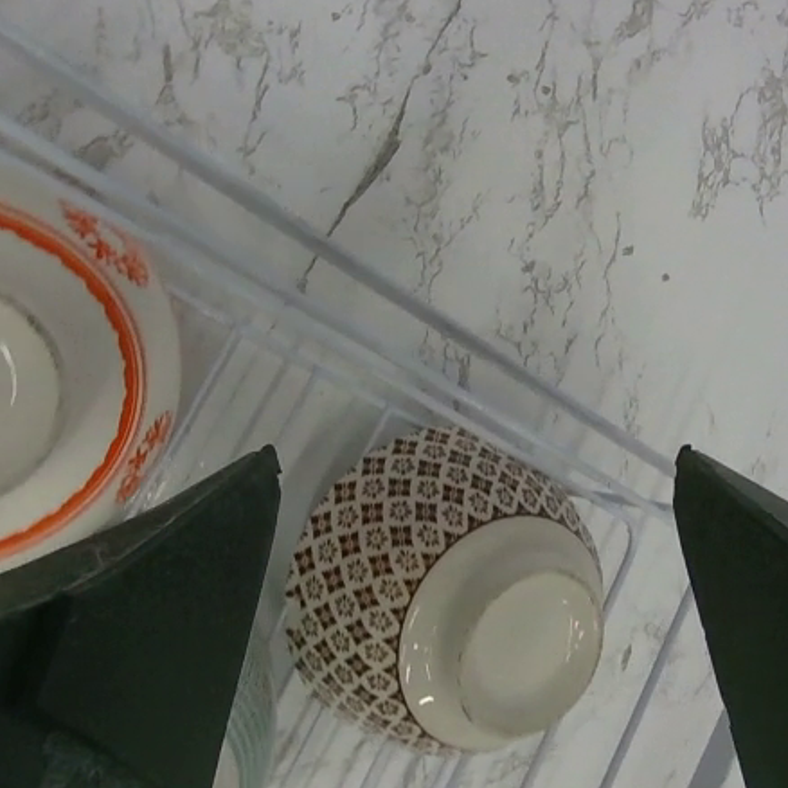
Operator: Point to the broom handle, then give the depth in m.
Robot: not in the image
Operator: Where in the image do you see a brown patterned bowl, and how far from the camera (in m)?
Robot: (398, 531), 0.212 m
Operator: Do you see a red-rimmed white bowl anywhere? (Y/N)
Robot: Y
